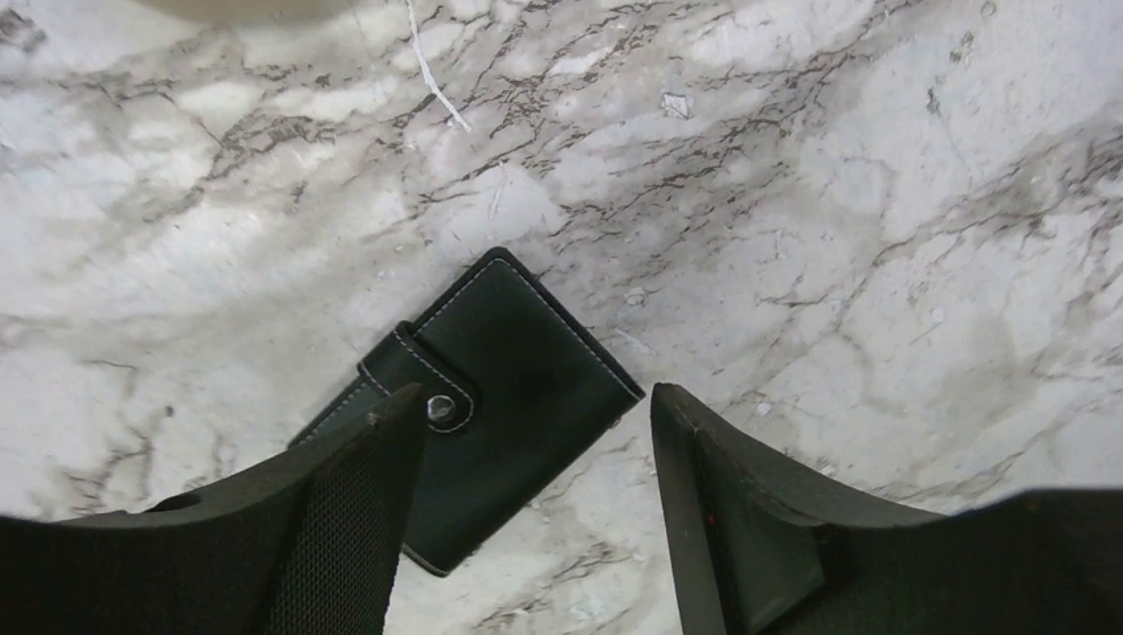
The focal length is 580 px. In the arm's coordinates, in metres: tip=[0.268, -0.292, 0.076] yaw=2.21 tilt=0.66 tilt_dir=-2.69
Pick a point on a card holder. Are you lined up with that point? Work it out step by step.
Card holder: pixel (527, 389)
Spot straight below the gripper: (523, 347)
Offset right in the image ≈ 0.001 m
Offset up in the image ≈ -0.015 m
Image right, in the arm's axes = (cos(yaw), sin(yaw)) = (cos(2.21), sin(2.21)) = (-0.597, 0.803)
Image up, in the arm's axes = (-sin(yaw), cos(yaw)) = (-0.803, -0.597)
Move = offset right · image right + offset up · image up = 0.001 · (-0.597, 0.803) + (-0.015) · (-0.803, -0.597) = (0.011, 0.010) m
Target = tip + move = (0.268, -0.292) + (0.011, 0.010) = (0.279, -0.282) m
Length of the move = √(0.011² + 0.010²) = 0.015 m
Lined up (within 0.02 m)? 0.015 < 0.02, so yes
